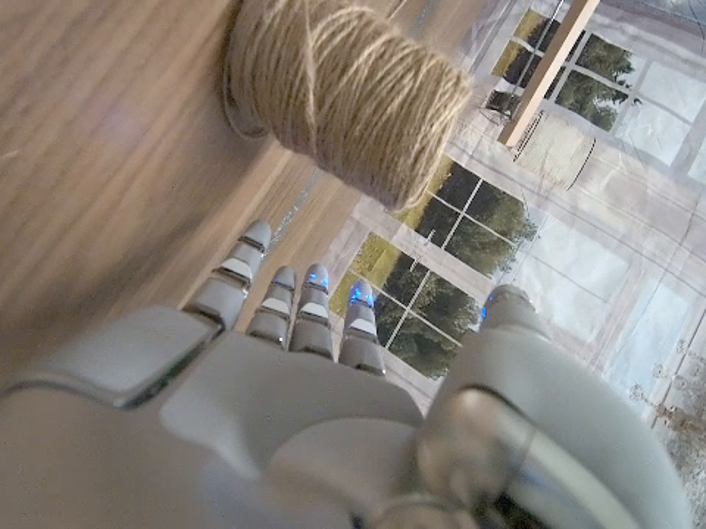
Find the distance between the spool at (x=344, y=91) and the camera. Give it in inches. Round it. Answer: Around 5 inches.
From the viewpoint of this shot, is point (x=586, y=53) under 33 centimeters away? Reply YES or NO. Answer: NO
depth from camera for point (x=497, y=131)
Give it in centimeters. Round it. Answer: Around 63 centimeters.
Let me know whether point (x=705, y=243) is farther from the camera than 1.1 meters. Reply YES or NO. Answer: NO
